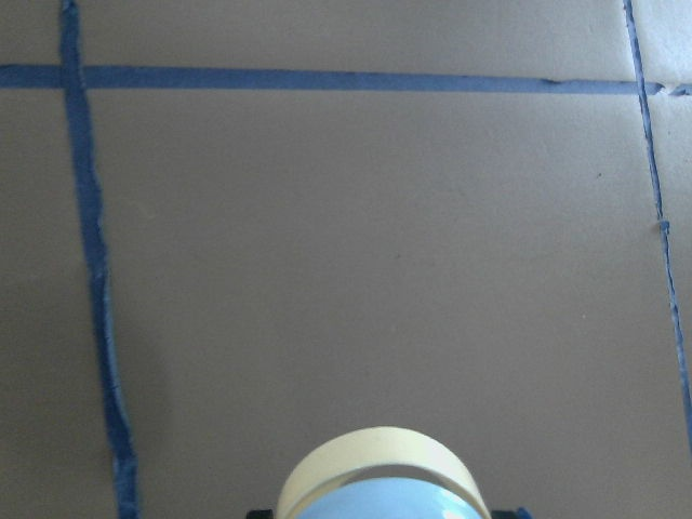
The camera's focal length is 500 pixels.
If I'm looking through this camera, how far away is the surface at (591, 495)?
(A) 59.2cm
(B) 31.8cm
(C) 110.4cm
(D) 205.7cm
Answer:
(B) 31.8cm
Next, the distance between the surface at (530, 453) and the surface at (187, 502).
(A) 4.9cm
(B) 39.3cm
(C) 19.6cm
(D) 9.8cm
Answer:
(C) 19.6cm
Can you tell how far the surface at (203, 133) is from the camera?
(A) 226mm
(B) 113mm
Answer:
(A) 226mm
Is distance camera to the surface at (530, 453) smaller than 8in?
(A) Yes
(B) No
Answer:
(B) No
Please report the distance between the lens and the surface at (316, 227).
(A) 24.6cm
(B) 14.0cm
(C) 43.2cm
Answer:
(A) 24.6cm
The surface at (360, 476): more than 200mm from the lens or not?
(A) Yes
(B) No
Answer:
(B) No
